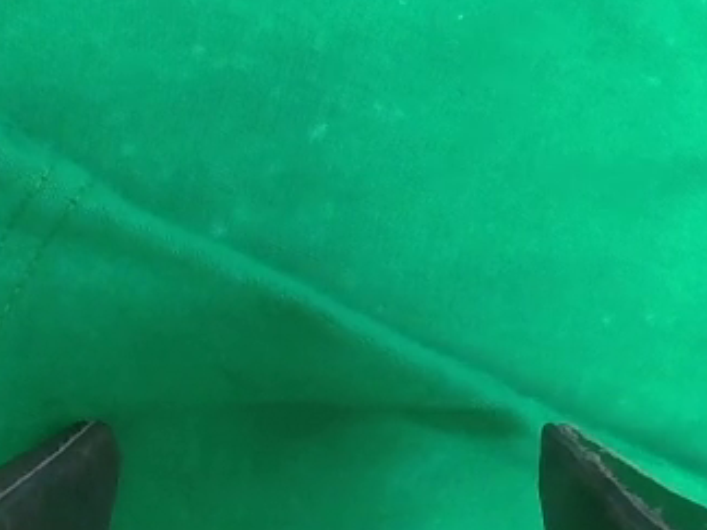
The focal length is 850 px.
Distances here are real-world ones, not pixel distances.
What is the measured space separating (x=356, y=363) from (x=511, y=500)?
0.053 meters

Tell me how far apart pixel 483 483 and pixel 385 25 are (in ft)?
0.314

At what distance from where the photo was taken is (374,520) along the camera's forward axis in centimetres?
17.1

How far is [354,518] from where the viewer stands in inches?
6.67

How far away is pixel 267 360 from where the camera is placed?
0.153 meters

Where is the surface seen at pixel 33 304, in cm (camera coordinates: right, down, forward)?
(-5.1, 0.6, 13.7)

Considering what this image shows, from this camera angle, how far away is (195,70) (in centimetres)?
14.2

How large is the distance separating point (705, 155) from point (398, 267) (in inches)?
3.04

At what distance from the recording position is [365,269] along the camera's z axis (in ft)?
0.521

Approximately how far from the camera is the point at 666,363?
19.2 cm

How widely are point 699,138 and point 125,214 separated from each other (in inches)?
4.80

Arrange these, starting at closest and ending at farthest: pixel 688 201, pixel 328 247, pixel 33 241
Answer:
pixel 33 241, pixel 328 247, pixel 688 201

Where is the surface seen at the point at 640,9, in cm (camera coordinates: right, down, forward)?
(5.8, -5.1, 17.2)

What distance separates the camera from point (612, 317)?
0.184m

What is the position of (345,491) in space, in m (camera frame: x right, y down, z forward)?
(-0.001, 0.045, 0.168)

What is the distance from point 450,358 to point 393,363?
1.3 cm

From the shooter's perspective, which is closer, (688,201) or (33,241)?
(33,241)

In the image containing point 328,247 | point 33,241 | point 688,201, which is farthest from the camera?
point 688,201

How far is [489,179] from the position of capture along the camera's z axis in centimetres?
16.5

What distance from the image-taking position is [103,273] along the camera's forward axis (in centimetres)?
14.0

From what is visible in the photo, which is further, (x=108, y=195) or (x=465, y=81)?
(x=465, y=81)

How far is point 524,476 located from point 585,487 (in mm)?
69
